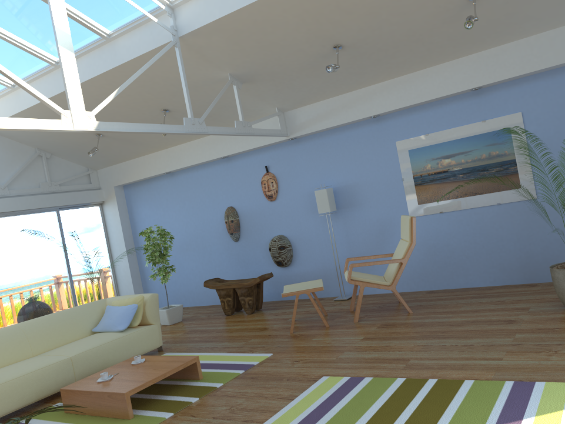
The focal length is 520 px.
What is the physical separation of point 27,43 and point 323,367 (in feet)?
16.4

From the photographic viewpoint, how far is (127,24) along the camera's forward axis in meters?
5.72

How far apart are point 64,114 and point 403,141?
3.85 metres

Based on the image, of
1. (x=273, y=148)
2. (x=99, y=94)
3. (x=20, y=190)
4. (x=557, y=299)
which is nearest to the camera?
(x=557, y=299)

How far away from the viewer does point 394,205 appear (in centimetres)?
645

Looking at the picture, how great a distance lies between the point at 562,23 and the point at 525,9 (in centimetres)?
49

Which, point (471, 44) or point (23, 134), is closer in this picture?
point (471, 44)

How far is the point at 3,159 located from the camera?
778 cm

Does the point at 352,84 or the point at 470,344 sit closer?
the point at 470,344

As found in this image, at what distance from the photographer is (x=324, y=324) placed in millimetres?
5572

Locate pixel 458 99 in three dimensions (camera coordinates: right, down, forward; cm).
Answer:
(199, -127, 591)

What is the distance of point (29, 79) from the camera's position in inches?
268

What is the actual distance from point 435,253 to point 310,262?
69.0 inches

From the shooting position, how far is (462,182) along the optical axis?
5.97 m

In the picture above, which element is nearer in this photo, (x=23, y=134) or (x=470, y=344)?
(x=470, y=344)

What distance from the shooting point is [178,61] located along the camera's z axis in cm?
539

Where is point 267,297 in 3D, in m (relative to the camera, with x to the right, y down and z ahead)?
(-0.22, 1.25, 7.65)

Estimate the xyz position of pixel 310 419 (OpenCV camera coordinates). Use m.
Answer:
(0.17, 1.27, 3.18)

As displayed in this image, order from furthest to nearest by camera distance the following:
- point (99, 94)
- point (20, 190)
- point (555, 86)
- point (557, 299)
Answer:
point (20, 190) > point (99, 94) > point (555, 86) > point (557, 299)

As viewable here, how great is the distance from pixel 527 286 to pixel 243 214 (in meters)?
3.91

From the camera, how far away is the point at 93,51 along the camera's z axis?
20.1 feet

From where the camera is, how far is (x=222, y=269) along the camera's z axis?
317 inches

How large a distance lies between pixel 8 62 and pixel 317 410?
576 centimetres
